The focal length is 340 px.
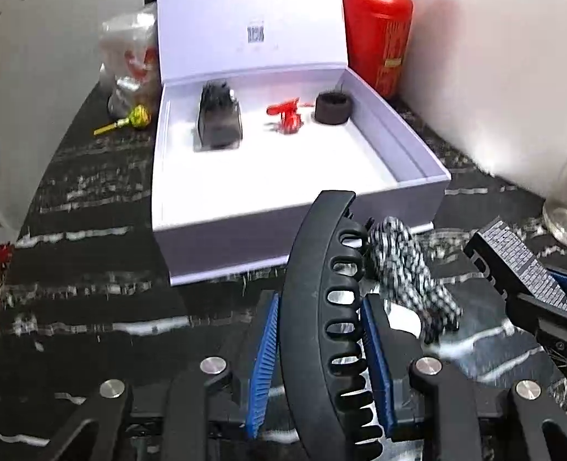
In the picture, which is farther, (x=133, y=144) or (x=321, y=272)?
(x=133, y=144)

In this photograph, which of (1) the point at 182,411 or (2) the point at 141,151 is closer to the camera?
(1) the point at 182,411

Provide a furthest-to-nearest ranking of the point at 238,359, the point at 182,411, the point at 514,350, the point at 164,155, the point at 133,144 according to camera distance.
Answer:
the point at 133,144 → the point at 164,155 → the point at 514,350 → the point at 238,359 → the point at 182,411

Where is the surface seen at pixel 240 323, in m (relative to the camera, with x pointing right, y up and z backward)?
(-0.030, -0.063, -0.223)

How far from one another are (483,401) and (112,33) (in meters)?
0.437

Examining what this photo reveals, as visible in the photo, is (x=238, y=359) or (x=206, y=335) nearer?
(x=238, y=359)

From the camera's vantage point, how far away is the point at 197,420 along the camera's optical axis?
0.064 m

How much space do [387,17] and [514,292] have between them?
34.6cm

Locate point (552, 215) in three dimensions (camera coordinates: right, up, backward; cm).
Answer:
(27.7, 1.2, -26.8)

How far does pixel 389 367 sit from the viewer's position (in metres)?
0.079

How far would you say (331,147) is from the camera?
0.350 m

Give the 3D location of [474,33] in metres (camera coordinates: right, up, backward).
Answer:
(0.201, 0.211, -0.274)

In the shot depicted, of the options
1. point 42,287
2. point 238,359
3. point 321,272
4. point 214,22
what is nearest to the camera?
point 238,359

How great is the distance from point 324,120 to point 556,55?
0.889 ft

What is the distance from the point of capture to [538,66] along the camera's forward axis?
0.233 meters

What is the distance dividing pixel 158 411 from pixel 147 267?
0.198 metres

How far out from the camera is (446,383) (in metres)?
0.068

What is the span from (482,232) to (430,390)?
4.39 inches

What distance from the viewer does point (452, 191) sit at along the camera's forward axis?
1.033 ft

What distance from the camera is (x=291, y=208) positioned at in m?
0.217

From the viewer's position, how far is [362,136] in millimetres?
366

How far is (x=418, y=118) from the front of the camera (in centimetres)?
41.0

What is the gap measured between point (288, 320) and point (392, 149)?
25.3 cm
